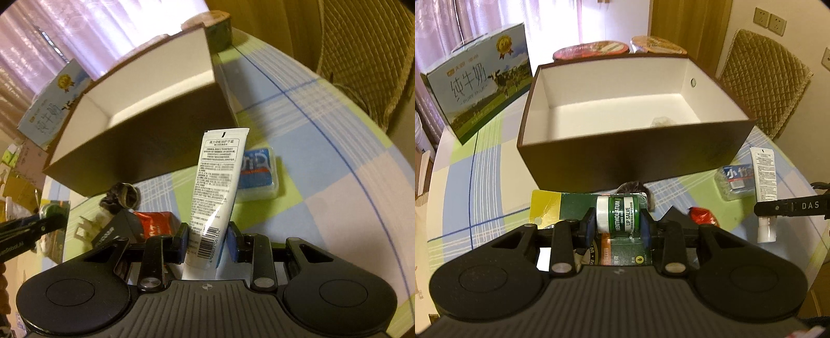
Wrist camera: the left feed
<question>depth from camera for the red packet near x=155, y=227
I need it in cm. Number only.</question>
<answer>21.3</answer>
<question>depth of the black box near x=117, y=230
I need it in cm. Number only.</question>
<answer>22.4</answer>
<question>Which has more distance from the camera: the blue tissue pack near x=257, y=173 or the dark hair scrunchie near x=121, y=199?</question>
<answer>dark hair scrunchie</answer>
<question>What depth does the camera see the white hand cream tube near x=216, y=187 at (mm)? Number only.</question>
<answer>137</answer>
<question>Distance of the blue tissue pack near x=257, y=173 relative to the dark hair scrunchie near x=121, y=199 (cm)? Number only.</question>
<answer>20.0</answer>
